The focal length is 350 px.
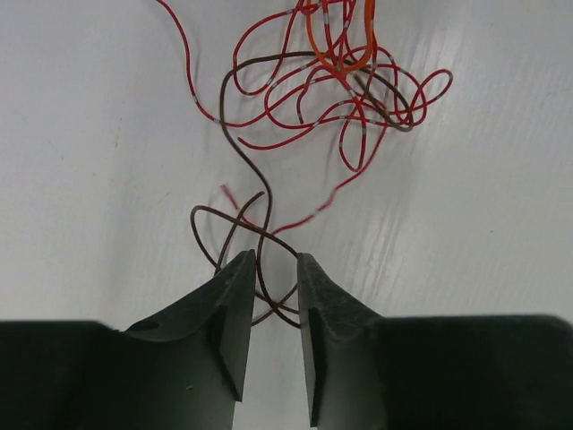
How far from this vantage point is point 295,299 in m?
0.177

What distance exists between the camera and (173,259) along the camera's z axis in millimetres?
174

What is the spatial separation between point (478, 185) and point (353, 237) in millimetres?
65

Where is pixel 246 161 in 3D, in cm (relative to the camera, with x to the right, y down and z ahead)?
(-2.0, -2.8, 16.7)

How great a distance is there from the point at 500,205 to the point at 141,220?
0.176m

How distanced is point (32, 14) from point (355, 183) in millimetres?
166

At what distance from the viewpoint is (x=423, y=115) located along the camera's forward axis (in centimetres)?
16.3

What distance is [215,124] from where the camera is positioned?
16.4 centimetres

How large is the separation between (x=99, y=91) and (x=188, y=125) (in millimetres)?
44

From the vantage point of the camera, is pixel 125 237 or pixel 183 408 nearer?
pixel 183 408

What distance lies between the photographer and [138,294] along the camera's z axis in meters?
0.177

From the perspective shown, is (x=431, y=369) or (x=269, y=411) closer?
(x=431, y=369)

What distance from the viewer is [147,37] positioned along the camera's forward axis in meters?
0.158

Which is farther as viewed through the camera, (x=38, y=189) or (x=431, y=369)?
(x=38, y=189)

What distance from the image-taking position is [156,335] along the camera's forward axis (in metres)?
0.064

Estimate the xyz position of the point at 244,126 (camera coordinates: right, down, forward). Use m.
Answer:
(-0.021, -0.044, 0.164)

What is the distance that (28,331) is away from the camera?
0.109 feet

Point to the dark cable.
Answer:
[231, 143]
